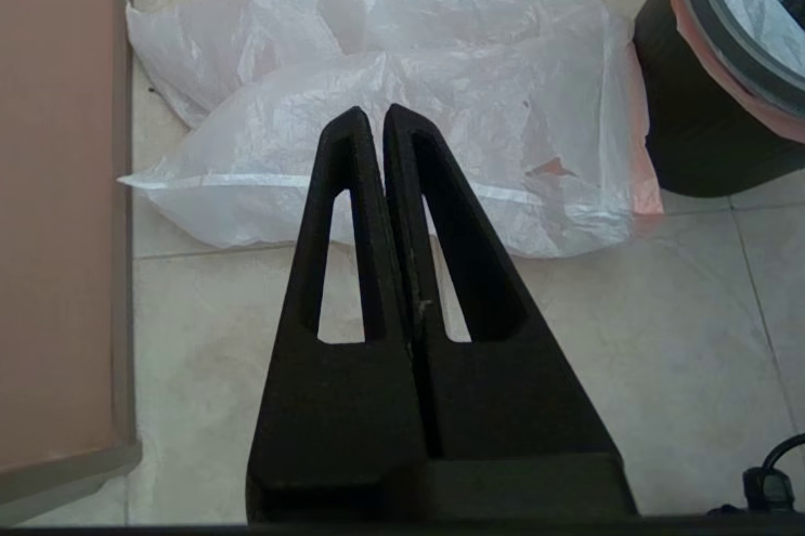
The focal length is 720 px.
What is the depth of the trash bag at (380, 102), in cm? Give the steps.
True span ≈ 45.5 cm
Edge pixels: (163, 95), (645, 111)
Span in pixels = √((645 − 163)² + (111 − 95)²) = 482 px
Distance from the camera = focal length × true span / span in pixels = 720 × 45.5 / 482 = 68.0 cm
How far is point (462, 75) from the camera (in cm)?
63.2
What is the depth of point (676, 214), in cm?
72.0
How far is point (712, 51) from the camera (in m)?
0.498
